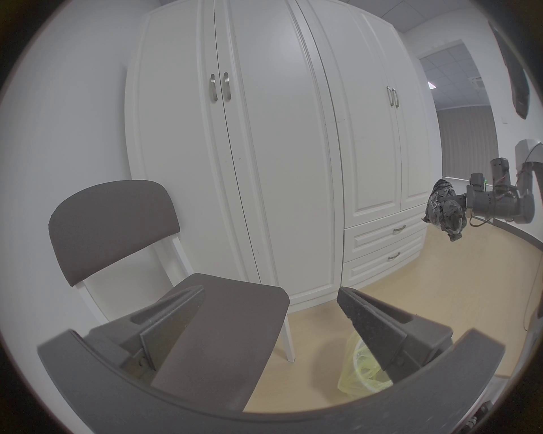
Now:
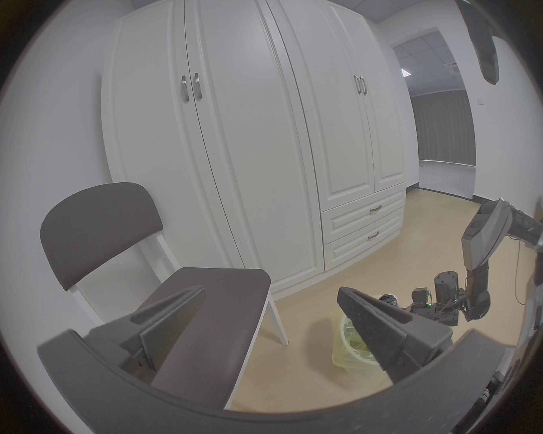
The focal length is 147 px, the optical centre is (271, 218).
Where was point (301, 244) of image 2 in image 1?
[321, 260]
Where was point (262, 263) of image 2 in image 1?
[278, 274]
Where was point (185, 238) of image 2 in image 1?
[202, 243]
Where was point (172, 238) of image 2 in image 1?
[187, 242]
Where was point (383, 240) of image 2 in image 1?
[403, 261]
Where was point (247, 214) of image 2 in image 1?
[268, 224]
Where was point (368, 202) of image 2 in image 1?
[393, 221]
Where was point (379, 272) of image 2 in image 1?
[396, 295]
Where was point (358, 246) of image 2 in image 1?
[377, 266]
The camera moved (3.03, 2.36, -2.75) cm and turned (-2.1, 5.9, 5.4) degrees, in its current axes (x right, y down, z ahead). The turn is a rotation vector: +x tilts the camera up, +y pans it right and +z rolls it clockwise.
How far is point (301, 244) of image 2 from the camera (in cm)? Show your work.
Same point in image 1: (321, 260)
Lens distortion: small
Without the rotation = (321, 260) rotated by (2.1, -5.9, -5.4) degrees = (308, 249)
Parallax in x = 308 - 301 = 7 px, too small to triangulate
Depth ≈ 68.4 cm
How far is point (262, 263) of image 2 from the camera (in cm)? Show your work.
Same point in image 1: (278, 274)
Lens distortion: small
Without the rotation = (278, 274) rotated by (2.1, -5.9, -5.4) degrees = (268, 268)
Parallax in x = 268 - 262 = 6 px, too small to triangulate
Depth ≈ 65.3 cm
